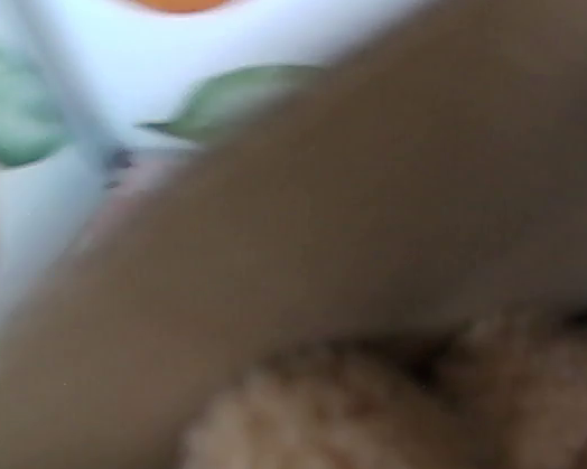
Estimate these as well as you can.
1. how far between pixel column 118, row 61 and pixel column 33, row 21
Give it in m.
Around 0.093 m
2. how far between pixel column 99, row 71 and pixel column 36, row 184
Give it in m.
Around 0.125 m
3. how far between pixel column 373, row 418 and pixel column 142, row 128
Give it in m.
Around 0.668 m
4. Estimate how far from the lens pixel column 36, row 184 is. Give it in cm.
Around 69.8 cm
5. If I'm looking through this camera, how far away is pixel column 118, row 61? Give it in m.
Around 0.670 m
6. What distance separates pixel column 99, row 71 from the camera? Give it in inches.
Around 27.2 in
